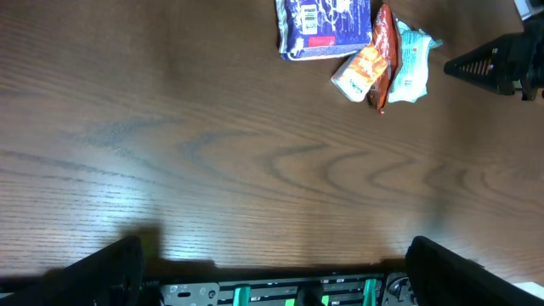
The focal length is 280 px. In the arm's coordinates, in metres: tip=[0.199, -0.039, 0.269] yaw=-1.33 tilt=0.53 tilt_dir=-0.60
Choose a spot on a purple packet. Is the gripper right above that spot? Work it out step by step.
Purple packet: pixel (325, 26)
Spot straight below the gripper: (184, 156)
Error right in the picture ≈ 0.171 m
Error up in the picture ≈ 0.166 m
Picture right, in the arm's axes = (cos(yaw), sin(yaw)) = (cos(-1.33), sin(-1.33)) = (0.238, -0.971)
Picture up, in the arm's axes = (-sin(yaw), cos(yaw)) = (0.971, 0.238)
Move = error right * picture right + error up * picture up = 0.171 * (0.238, -0.971) + 0.166 * (0.971, 0.238) = (0.202, -0.127) m
Target = tip + move = (0.199, -0.039) + (0.202, -0.127) = (0.401, -0.166) m
Length of the move = sqrt(0.202^2 + (-0.127)^2) = 0.239 m
Lined up (within 0.02 m)? 0.239 >= 0.02, so no
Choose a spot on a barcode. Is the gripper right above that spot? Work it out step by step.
Barcode: pixel (308, 16)
Spot straight below the gripper: (184, 156)
Error right in the picture ≈ 0.146 m
Error up in the picture ≈ 0.174 m
Picture right, in the arm's axes = (cos(yaw), sin(yaw)) = (cos(-1.33), sin(-1.33)) = (0.238, -0.971)
Picture up, in the arm's axes = (-sin(yaw), cos(yaw)) = (0.971, 0.238)
Move = error right * picture right + error up * picture up = 0.146 * (0.238, -0.971) + 0.174 * (0.971, 0.238) = (0.204, -0.100) m
Target = tip + move = (0.199, -0.039) + (0.204, -0.100) = (0.403, -0.139) m
Length of the move = sqrt(0.204^2 + (-0.100)^2) = 0.227 m
Lined up (within 0.02 m)? 0.227 >= 0.02, so no
